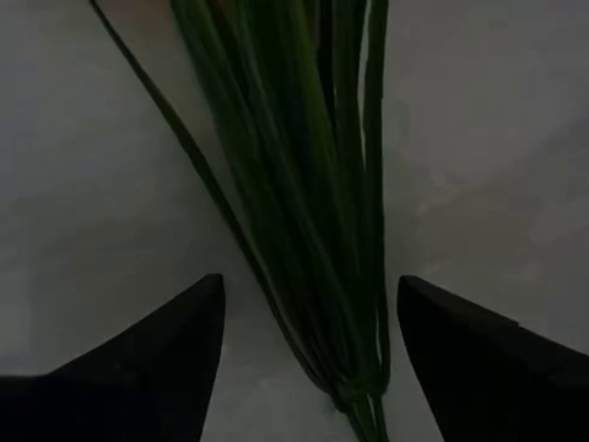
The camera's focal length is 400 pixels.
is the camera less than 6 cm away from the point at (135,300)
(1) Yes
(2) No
(2)
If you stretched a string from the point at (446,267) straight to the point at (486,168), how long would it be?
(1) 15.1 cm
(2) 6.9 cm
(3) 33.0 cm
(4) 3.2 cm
(4)
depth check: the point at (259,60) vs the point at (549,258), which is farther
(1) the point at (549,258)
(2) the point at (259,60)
(1)
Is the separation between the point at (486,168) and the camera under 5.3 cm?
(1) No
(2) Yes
(1)
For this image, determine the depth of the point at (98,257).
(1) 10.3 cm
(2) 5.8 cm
(1)
